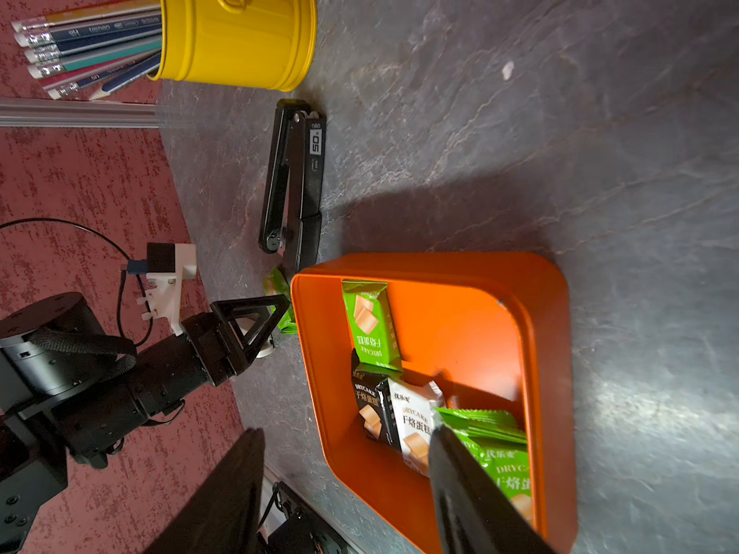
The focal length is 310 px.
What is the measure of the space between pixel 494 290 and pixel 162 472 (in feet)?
2.647

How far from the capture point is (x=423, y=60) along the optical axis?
0.636 feet

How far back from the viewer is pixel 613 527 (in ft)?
0.626

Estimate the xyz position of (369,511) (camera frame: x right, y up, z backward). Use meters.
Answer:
(-0.001, -0.264, -0.383)

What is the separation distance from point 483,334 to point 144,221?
714mm

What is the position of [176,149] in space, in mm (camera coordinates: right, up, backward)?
(-370, 228, -560)

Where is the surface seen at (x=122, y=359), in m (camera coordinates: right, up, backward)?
(-0.213, -0.066, -0.251)

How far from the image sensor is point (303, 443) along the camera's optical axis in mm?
474

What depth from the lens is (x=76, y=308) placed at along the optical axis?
222 millimetres

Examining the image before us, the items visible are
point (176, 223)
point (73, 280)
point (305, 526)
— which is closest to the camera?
point (305, 526)

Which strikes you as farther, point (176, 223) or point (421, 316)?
point (176, 223)

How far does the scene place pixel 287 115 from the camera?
25.5cm

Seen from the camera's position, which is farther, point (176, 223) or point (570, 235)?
point (176, 223)

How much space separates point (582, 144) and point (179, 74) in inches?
10.05

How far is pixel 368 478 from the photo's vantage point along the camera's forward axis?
28.9 centimetres

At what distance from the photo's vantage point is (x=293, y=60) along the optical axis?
248mm

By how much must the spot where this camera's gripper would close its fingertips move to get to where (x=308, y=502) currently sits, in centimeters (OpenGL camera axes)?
(-9.6, -30.0, -42.2)

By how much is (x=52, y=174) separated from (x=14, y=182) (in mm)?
56

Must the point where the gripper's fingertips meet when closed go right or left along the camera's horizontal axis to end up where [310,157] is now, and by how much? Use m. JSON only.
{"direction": "left", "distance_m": 0.044}

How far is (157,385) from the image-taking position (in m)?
0.265

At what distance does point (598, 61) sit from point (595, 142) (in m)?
0.031

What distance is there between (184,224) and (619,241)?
766mm

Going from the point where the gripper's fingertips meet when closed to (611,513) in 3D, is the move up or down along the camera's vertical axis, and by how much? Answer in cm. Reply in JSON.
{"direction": "down", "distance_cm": 7.4}

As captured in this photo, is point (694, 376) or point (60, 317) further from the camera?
point (60, 317)

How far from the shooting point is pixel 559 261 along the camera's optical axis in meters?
0.173

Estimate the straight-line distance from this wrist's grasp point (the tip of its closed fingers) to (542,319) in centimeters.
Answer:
10.0

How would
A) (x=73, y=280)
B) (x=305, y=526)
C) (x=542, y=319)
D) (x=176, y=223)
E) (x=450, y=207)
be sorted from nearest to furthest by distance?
(x=542, y=319)
(x=450, y=207)
(x=305, y=526)
(x=73, y=280)
(x=176, y=223)
